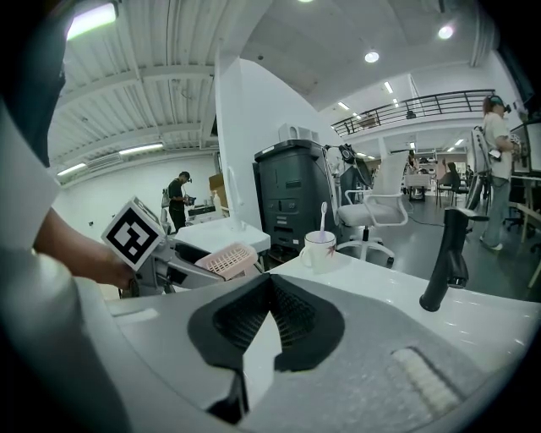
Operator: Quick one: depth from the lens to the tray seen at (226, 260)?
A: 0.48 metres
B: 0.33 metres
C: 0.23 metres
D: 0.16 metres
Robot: C: 0.23 metres
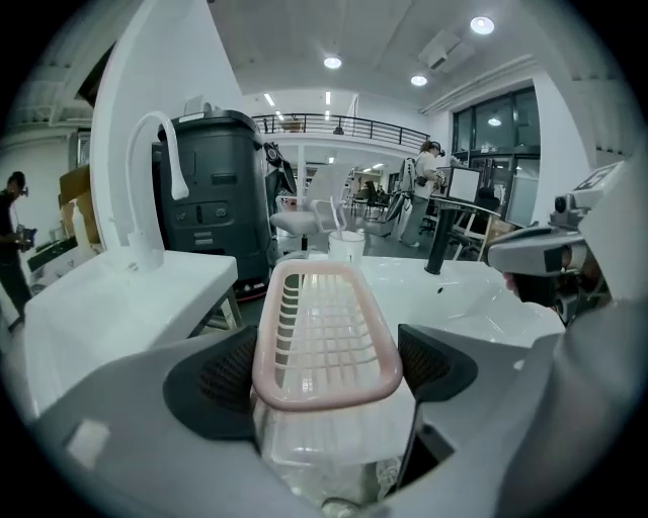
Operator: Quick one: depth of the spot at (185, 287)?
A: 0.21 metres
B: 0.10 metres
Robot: A: 0.21 metres
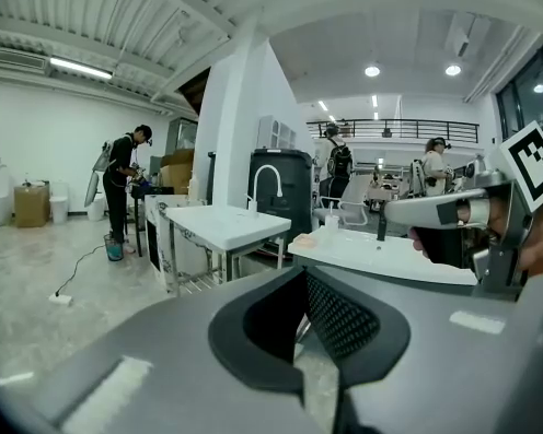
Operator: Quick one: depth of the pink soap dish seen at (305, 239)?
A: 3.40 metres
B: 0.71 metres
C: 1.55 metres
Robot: B: 0.71 metres
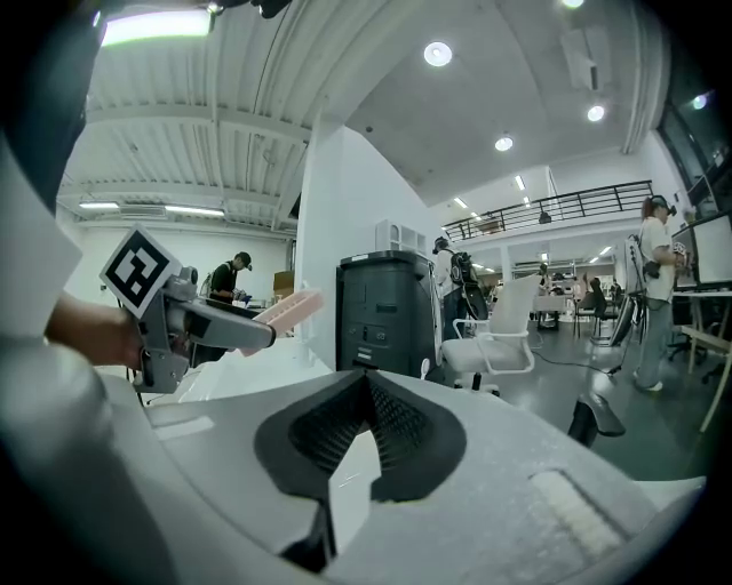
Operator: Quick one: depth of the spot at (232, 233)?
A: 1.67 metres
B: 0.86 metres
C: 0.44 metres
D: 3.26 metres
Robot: D: 3.26 metres
